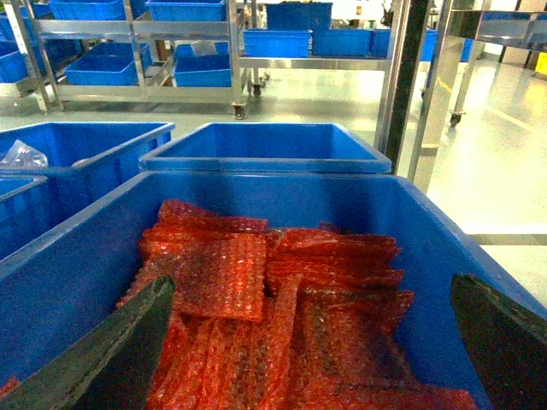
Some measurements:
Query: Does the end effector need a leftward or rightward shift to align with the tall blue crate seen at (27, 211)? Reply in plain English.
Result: Going by the photo, left.
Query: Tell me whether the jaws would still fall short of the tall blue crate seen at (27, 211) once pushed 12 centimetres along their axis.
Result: yes
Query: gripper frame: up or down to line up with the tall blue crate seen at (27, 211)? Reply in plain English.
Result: Move down.
